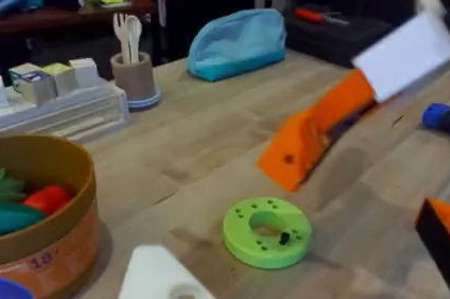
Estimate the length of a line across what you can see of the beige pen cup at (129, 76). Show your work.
Actual size ≈ 5.5 cm
Endpoints: (115, 79), (152, 73)
Size in the image = sqrt((152 - 115)^2 + (79 - 73)^2) = 37 px
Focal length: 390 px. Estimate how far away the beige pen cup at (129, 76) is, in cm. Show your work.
Distance = focal length * actual size / size in the image = 390 * 5.5 / 37 = 58.0 cm
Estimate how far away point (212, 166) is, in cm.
49.8
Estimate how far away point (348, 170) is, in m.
0.506
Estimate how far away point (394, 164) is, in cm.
52.5
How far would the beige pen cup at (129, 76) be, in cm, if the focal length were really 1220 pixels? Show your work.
Distance = focal length * actual size / size in the image = 1220 * 5.5 / 37 = 181.4 cm
